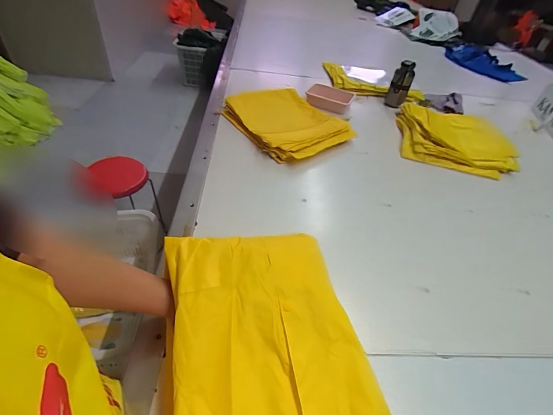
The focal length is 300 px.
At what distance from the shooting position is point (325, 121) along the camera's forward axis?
0.98 m

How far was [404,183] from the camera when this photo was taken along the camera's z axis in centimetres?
86.7

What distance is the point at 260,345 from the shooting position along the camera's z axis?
1.261 feet

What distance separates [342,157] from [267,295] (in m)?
0.59

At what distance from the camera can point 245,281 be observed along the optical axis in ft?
1.40

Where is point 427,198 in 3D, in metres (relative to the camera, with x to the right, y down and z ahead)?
(0.432, -0.027, 0.853)

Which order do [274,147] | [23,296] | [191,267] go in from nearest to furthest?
[23,296] < [191,267] < [274,147]

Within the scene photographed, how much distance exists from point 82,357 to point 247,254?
0.785ft

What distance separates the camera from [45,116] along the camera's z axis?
6.688 feet

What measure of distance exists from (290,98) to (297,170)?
0.34 m

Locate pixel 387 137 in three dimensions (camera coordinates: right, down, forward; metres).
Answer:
(0.376, -0.236, 1.010)

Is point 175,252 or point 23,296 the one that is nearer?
point 23,296

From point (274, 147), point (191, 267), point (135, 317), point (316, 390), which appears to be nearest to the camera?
point (316, 390)

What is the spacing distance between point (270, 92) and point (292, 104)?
0.09m

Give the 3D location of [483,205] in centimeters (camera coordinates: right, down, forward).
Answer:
(60.0, -0.6, 86.5)

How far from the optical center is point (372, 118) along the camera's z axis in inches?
44.92

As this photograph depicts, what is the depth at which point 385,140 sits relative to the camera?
0.99 metres

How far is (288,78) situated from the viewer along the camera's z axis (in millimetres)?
1323

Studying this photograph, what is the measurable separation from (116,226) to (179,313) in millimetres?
994

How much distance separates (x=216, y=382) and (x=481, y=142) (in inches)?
44.75

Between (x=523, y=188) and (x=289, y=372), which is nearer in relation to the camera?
(x=289, y=372)

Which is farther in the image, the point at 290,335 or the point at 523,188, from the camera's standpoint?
the point at 523,188

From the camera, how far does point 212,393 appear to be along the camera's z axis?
0.35 m
